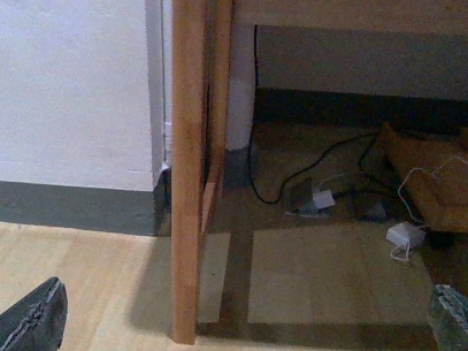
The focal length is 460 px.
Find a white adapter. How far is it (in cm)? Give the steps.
Pixel: (407, 236)
Edge pixels: (387, 229), (422, 241)
Size in pixels = √((422 − 387)² + (241 − 229)²) = 37 px
Actual size ≈ 7.3 cm
Depth = focal length × actual size ÷ size in pixels = 460 × 7.3 ÷ 37 = 90.8 cm
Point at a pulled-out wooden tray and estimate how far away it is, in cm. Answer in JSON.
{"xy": [463, 200], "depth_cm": 99.8}
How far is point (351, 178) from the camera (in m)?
1.211
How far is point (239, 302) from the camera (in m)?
0.809
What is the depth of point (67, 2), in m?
0.729
